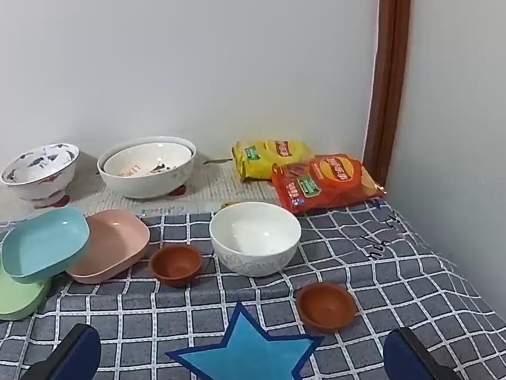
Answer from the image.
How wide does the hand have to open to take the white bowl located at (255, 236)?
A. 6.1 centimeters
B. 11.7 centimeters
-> B
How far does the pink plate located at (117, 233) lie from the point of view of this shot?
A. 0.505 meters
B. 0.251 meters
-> A
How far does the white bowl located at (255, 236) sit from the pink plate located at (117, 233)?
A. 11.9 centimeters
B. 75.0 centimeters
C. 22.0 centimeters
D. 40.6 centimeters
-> C
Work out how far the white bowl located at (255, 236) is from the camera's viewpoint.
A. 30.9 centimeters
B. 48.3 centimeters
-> B
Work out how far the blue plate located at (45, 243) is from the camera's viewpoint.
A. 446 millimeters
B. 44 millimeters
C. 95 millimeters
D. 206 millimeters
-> A
